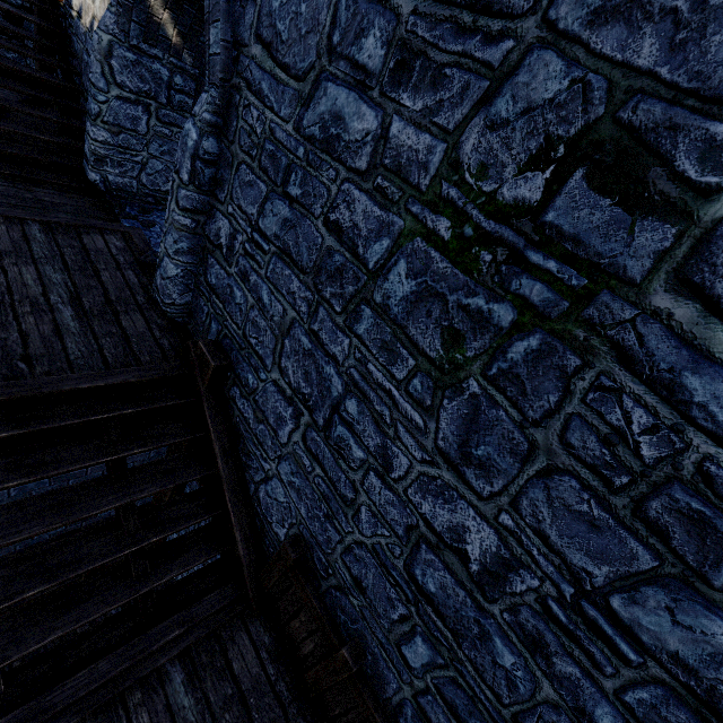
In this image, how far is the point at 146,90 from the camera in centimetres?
538

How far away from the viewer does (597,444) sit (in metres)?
1.67

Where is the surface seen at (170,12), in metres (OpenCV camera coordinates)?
(-2.58, -4.70, 4.88)

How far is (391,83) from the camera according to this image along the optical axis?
2.17m

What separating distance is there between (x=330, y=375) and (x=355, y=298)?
2.13 feet

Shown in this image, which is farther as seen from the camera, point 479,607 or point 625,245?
point 479,607

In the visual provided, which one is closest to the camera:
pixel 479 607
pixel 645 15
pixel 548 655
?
pixel 645 15

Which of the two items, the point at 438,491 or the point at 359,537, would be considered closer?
the point at 438,491

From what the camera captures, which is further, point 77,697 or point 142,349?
point 142,349

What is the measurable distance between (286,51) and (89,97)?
177 inches

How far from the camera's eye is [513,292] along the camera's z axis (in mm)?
1839

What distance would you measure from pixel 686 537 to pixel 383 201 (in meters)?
2.27

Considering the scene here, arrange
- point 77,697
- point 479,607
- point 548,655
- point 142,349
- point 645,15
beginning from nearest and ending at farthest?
1. point 645,15
2. point 548,655
3. point 479,607
4. point 77,697
5. point 142,349

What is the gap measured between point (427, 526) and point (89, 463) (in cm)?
295

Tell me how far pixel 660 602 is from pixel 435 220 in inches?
83.4

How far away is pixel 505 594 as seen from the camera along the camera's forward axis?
2.06m

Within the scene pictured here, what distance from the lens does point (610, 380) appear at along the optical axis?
63.1 inches

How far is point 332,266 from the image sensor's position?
2.69m

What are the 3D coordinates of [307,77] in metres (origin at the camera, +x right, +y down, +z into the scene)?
(-0.39, -2.07, 2.63)

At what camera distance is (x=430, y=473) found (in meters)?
2.31

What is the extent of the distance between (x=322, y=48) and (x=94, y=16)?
18.8 feet

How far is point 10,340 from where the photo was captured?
3352mm

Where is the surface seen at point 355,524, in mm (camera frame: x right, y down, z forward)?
(-49, 1286, 2848)
